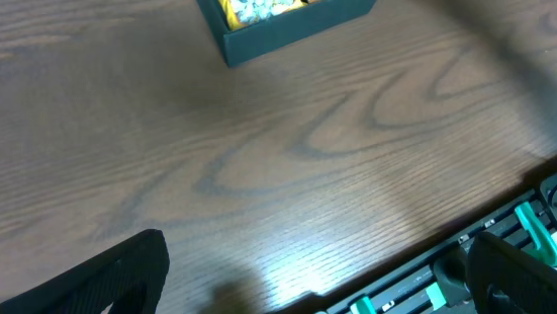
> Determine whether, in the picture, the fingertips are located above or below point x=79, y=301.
above
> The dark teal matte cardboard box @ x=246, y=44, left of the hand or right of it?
left
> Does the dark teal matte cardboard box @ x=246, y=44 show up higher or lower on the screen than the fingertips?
higher
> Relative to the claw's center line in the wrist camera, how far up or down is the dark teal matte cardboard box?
up: 0.1 cm
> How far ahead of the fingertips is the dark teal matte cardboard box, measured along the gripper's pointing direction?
29.3 cm
